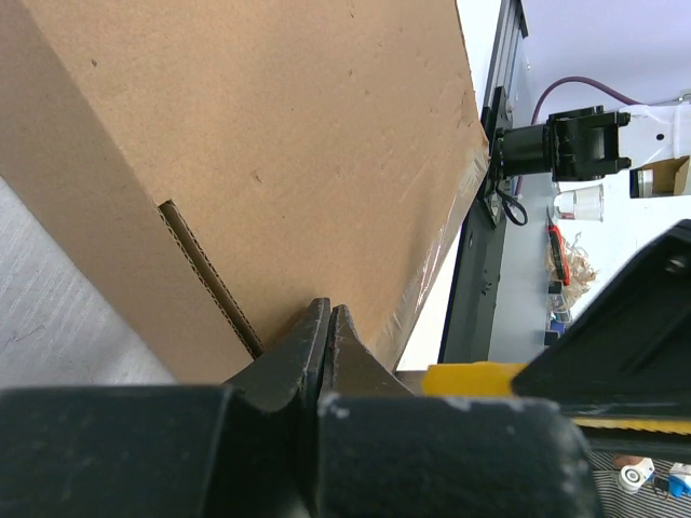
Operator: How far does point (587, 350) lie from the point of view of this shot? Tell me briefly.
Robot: Estimated at 14.9 centimeters.
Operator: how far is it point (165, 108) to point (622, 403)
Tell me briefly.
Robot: Looks like 16.3 centimeters.
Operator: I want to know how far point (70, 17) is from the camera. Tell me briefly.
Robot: Depth: 9.3 centimeters.
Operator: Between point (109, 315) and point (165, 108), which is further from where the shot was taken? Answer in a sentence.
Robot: My answer is point (109, 315).
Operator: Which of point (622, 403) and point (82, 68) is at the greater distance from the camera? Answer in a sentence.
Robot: It would be point (622, 403).
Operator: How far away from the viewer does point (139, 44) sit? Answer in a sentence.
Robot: Its depth is about 10.5 centimeters.
